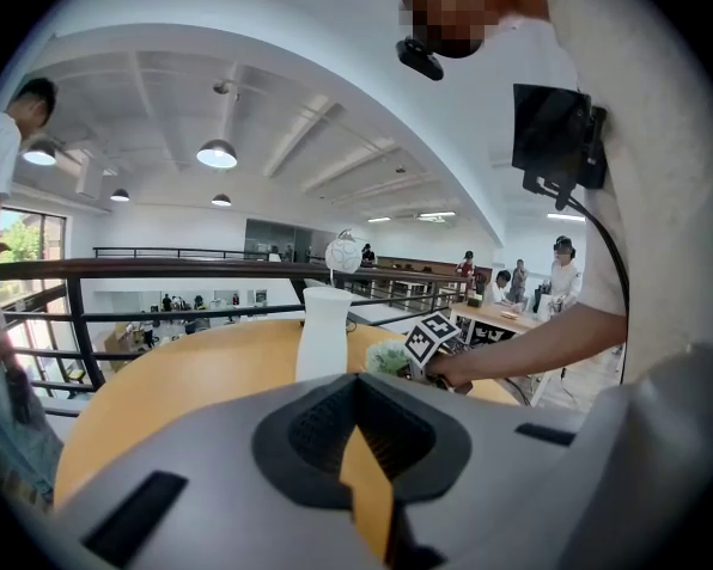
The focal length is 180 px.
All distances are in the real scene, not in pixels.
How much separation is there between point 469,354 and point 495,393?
0.261 metres

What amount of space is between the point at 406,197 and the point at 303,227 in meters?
3.691

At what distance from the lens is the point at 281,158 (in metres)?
3.846

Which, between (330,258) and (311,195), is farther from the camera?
(311,195)

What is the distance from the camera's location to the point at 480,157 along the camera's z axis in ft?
7.642

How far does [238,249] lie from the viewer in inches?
195.31

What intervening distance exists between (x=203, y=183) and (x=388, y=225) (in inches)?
239.29

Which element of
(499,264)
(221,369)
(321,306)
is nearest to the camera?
(321,306)

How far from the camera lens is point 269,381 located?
1.179 feet

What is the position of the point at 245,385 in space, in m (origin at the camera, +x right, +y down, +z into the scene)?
(-0.241, 0.220, 0.327)

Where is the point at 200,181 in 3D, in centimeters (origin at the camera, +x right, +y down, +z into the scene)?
(-439.8, -298.2, 373.7)

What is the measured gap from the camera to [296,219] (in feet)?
19.586

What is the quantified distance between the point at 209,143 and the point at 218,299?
6.280m

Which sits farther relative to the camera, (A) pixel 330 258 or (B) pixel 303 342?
(A) pixel 330 258

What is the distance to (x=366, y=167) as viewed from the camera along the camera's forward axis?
4102 millimetres

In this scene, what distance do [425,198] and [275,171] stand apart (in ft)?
15.260

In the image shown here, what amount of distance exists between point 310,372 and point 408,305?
3.739 metres

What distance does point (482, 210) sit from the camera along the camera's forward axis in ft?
8.290

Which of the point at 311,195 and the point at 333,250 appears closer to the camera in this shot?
the point at 333,250

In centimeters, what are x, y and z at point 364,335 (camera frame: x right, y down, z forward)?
(3.0, 19.5, 68.4)

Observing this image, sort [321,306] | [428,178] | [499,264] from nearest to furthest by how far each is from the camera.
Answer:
[321,306] < [428,178] < [499,264]

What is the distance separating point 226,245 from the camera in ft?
15.416

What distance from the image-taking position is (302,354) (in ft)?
0.894
